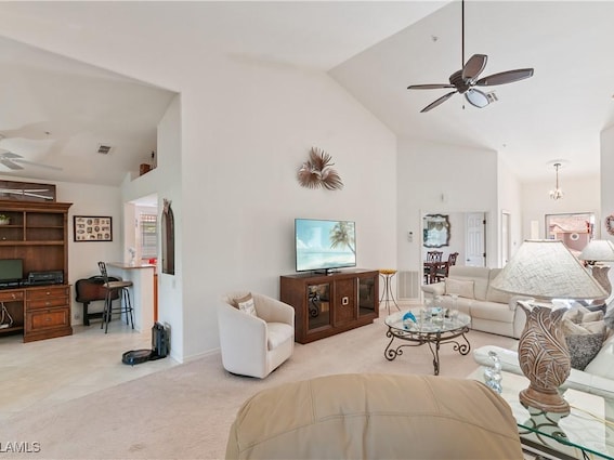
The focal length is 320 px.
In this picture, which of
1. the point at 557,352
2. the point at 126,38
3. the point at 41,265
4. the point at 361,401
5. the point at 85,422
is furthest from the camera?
the point at 41,265

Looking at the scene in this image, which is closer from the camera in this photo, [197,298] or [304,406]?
[304,406]

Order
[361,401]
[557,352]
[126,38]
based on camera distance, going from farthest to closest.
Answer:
1. [126,38]
2. [557,352]
3. [361,401]

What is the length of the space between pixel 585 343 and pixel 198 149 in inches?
159

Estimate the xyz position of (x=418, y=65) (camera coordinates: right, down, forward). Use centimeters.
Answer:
(157, -231, 440)

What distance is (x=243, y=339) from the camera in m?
3.13

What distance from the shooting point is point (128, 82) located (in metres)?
3.44

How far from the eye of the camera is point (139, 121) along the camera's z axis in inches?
165

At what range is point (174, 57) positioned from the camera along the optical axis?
3609 millimetres

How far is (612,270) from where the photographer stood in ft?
16.9

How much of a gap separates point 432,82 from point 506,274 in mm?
4136

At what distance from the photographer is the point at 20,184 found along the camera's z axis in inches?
199

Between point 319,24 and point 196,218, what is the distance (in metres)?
2.64

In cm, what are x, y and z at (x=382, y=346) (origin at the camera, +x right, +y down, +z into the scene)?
(98, 151, 405)

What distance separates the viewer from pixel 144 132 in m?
4.50

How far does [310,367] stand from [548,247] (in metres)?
2.64

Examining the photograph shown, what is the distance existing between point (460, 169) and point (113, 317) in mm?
7234

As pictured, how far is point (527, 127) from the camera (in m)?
5.24

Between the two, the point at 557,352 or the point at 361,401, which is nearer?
the point at 361,401

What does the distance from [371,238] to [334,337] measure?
2290mm

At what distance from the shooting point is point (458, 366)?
11.2 feet

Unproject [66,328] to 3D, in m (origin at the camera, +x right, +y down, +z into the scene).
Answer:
(-3.58, 1.47, 4.76)

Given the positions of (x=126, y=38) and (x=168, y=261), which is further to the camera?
(x=168, y=261)
